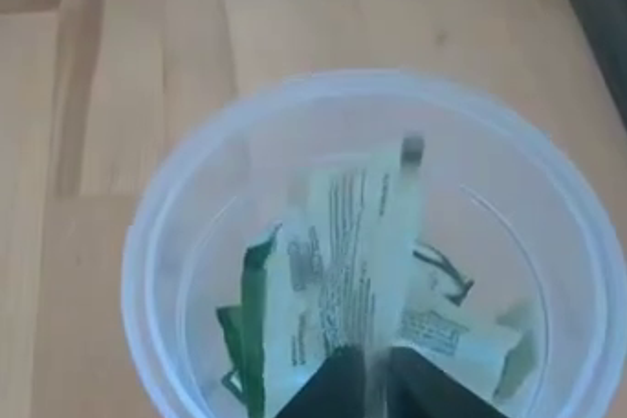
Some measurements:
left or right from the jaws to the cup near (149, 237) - left
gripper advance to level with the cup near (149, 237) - 1.1 in
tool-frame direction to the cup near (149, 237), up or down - up
